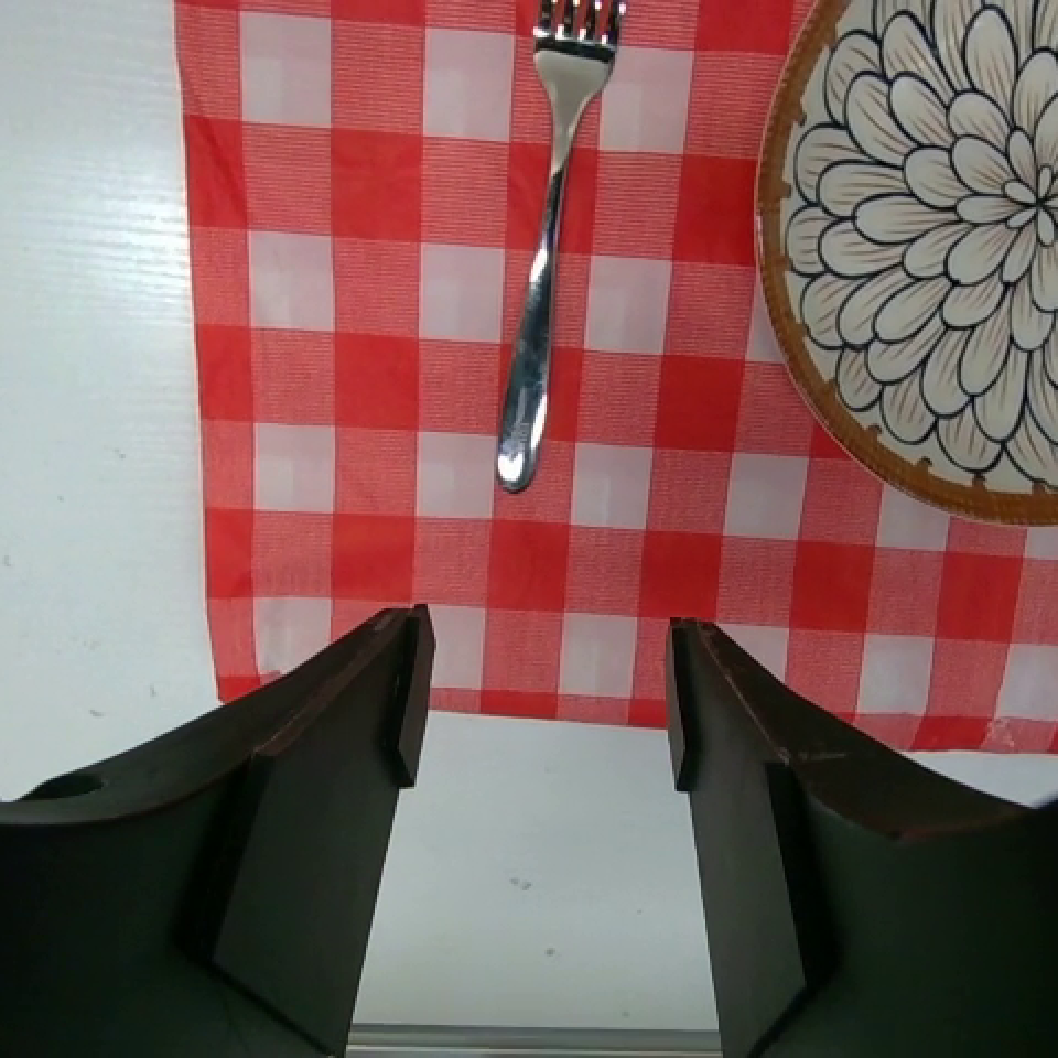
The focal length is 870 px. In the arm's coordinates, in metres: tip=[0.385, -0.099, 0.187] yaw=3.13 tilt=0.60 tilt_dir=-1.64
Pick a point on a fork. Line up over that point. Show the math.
Fork: pixel (574, 60)
Where the gripper would land: (543, 453)
Error right in the image ≈ 0.010 m
Error up in the image ≈ 0.127 m
Image right, in the arm's axes = (cos(yaw), sin(yaw)) = (cos(3.13), sin(3.13)) = (-1.000, 0.012)
Image up, in the arm's axes = (-sin(yaw), cos(yaw)) = (-0.012, -1.000)
Move = error right × image right + error up × image up = 0.010 × (-1.000, 0.012) + 0.127 × (-0.012, -1.000) = (-0.012, -0.127) m
New position = tip + move = (0.385, -0.099) + (-0.012, -0.127) = (0.373, -0.226) m
Length of the move = √((-0.012)² + (-0.127)²) = 0.128 m
Lined up to begin with (within 0.02 m)? 0.128 ≥ 0.02, so no
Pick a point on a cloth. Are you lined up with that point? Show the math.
Cloth: pixel (369, 133)
Where the gripper would land: (543, 453)
Error right in the image ≈ -0.056 m
Error up in the image ≈ 0.105 m
Image right, in the arm's axes = (cos(yaw), sin(yaw)) = (cos(3.13), sin(3.13)) = (-1.000, 0.012)
Image up, in the arm's axes = (-sin(yaw), cos(yaw)) = (-0.012, -1.000)
Move = error right × image right + error up × image up = -0.056 × (-1.000, 0.012) + 0.105 × (-0.012, -1.000) = (0.055, -0.106) m
New position = tip + move = (0.385, -0.099) + (0.055, -0.106) = (0.440, -0.205) m
Length of the move = √(0.055² + (-0.106)²) = 0.119 m
Lined up (within 0.02 m)? 0.119 ≥ 0.02, so no
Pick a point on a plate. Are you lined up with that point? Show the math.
Plate: pixel (1021, 197)
Where the gripper would land: (543, 453)
Error right in the image ≈ 0.158 m
Error up in the image ≈ 0.089 m
Image right, in the arm's axes = (cos(yaw), sin(yaw)) = (cos(3.13), sin(3.13)) = (-1.000, 0.012)
Image up, in the arm's axes = (-sin(yaw), cos(yaw)) = (-0.012, -1.000)
Move = error right × image right + error up × image up = 0.158 × (-1.000, 0.012) + 0.089 × (-0.012, -1.000) = (-0.159, -0.087) m
New position = tip + move = (0.385, -0.099) + (-0.159, -0.087) = (0.226, -0.186) m
Length of the move = √((-0.159)² + (-0.087)²) = 0.181 m
Lined up (within 0.02 m)? 0.181 ≥ 0.02, so no
